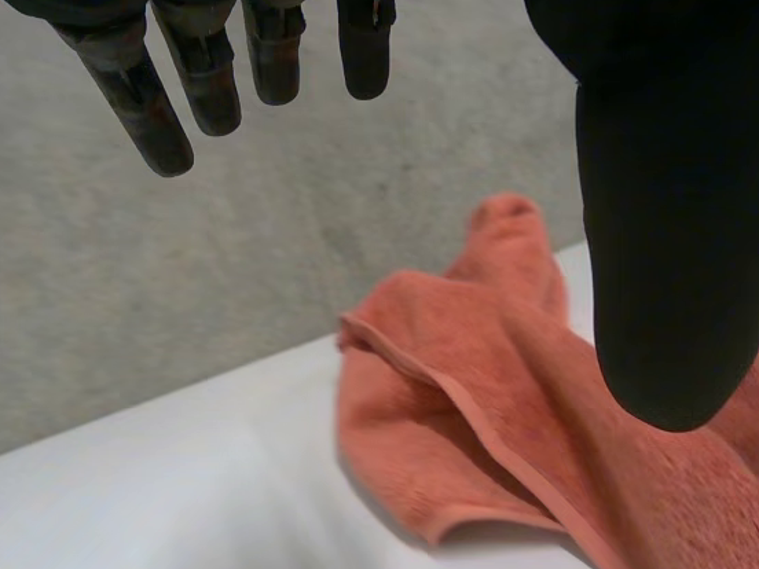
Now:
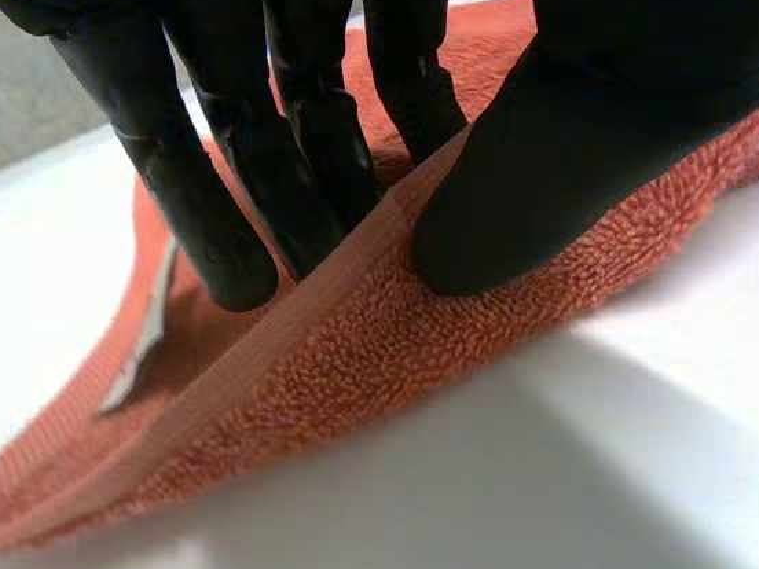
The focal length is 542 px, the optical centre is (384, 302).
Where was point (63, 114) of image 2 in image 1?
[118, 385]
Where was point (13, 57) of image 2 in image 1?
[83, 329]
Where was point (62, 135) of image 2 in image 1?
[112, 405]
